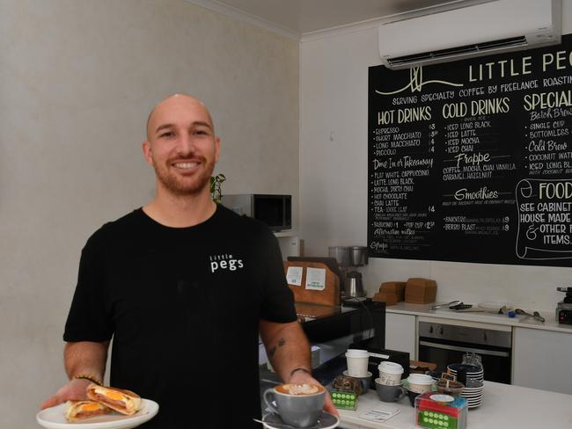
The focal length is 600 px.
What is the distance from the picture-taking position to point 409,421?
7.14 ft

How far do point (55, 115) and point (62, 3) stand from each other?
2.04ft

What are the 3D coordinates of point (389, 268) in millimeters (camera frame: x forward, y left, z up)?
(4641, -796, -417)

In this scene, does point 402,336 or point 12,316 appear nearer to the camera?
point 12,316

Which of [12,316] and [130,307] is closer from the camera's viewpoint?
[130,307]

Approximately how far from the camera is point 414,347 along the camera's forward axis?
4.03 meters

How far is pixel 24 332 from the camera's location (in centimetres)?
312

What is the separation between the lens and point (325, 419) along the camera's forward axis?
1.31 metres

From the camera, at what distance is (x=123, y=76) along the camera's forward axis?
3645mm

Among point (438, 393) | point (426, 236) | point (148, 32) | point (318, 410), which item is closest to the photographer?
point (318, 410)

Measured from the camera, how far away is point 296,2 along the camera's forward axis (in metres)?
4.27

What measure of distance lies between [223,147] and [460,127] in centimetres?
171

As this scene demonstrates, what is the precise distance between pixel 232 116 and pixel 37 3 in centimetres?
160

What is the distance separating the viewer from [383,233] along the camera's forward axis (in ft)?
15.4

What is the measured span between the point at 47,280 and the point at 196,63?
1787 millimetres

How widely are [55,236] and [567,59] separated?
332 centimetres

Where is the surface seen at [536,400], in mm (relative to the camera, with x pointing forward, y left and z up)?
(2451, -1019, -757)

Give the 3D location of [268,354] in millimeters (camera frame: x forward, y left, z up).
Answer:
(1581, 45, -368)

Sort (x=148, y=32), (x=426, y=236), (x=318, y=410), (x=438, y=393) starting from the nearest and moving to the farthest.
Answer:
(x=318, y=410), (x=438, y=393), (x=148, y=32), (x=426, y=236)

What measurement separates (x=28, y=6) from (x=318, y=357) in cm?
233

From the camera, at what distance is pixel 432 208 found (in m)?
4.45

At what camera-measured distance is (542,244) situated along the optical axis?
399 cm

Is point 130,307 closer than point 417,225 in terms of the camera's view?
Yes
